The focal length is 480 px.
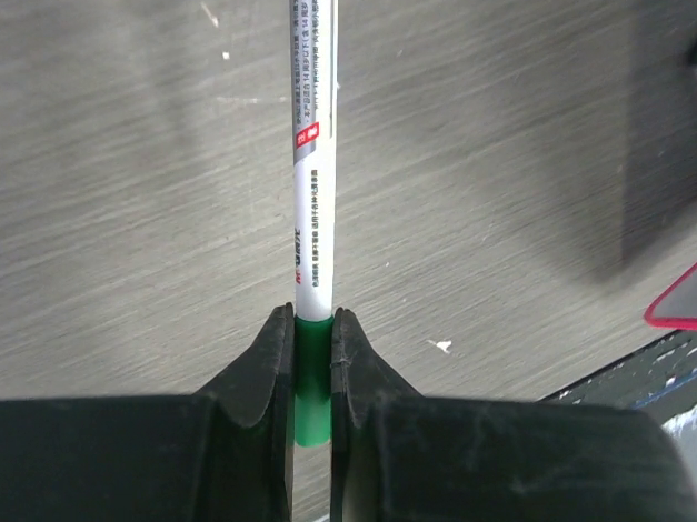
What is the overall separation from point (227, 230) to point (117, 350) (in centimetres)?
8.9

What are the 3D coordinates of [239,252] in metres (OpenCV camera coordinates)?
(-0.059, -0.004, 0.255)

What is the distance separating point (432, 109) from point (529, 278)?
14.6 cm

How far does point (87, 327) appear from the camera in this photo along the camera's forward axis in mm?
240

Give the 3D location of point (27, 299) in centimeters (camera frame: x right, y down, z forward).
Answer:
(-15.7, 1.9, 22.4)

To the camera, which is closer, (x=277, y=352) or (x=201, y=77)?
(x=277, y=352)

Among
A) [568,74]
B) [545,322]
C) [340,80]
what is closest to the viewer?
[340,80]

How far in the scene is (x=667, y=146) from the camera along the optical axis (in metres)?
0.341

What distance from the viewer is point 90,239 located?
0.224m

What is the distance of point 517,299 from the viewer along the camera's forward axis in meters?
0.347

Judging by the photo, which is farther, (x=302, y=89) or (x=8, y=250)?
(x=8, y=250)

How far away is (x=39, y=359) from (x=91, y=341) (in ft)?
0.088

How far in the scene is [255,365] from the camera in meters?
0.095

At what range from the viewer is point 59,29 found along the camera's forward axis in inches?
7.42

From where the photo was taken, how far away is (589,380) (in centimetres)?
41.6

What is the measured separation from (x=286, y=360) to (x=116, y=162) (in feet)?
0.532

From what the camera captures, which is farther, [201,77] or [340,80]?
[340,80]

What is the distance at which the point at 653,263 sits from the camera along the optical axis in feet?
1.263

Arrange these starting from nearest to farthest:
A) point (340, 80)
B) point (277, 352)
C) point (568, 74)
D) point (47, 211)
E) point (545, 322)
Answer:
point (277, 352) < point (47, 211) < point (340, 80) < point (568, 74) < point (545, 322)

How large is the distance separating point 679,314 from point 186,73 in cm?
32.9

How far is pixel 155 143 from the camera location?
21.9 cm

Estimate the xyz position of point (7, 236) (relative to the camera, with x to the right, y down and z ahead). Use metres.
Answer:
(-0.157, -0.012, 0.210)

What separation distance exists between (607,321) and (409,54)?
0.274 metres
